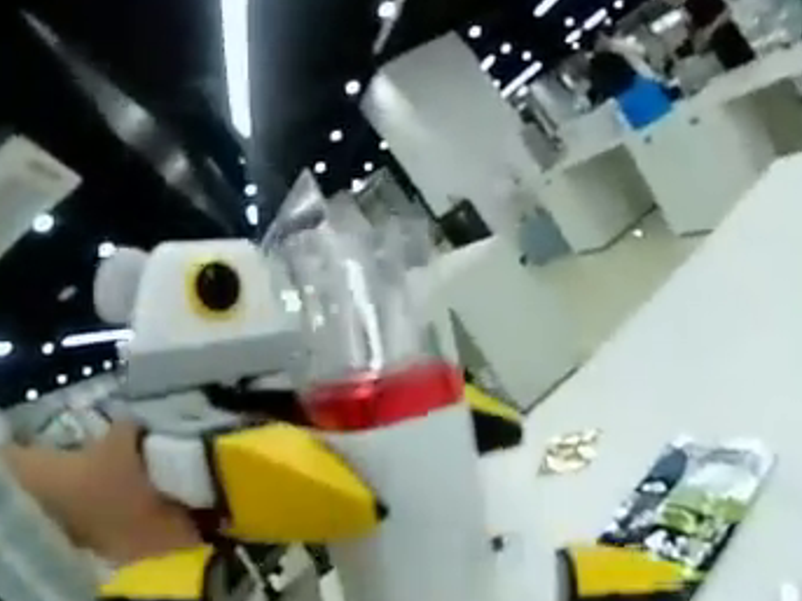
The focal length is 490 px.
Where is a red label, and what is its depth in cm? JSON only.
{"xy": [368, 401], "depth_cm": 11.0}
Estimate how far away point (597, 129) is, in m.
2.934
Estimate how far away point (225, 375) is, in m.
0.203
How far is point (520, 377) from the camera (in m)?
2.185
